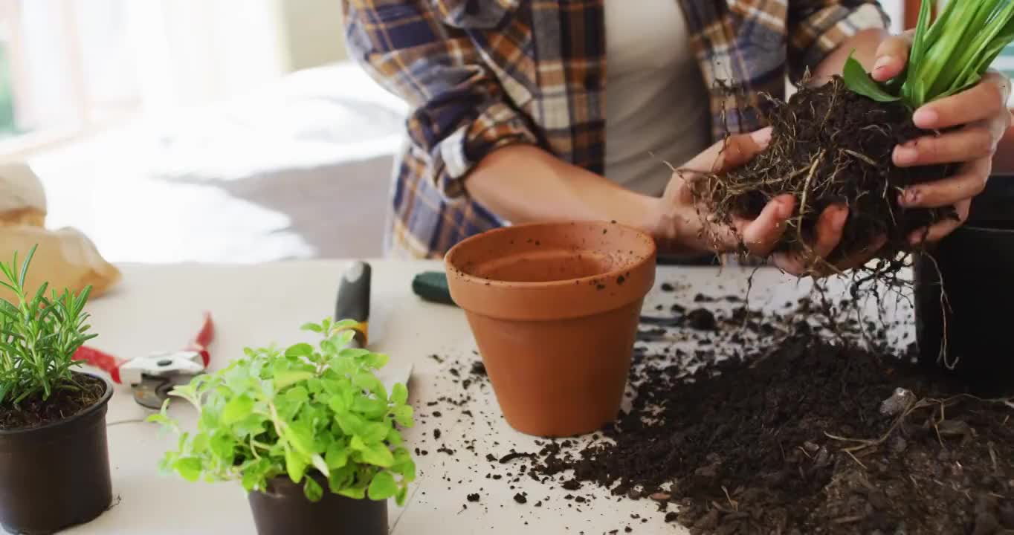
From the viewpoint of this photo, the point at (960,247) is 89.8 centimeters away.
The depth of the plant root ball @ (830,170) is 89.3 centimeters.
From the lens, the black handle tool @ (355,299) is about 107.3 centimeters away.
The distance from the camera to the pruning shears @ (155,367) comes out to 98.3 centimeters.
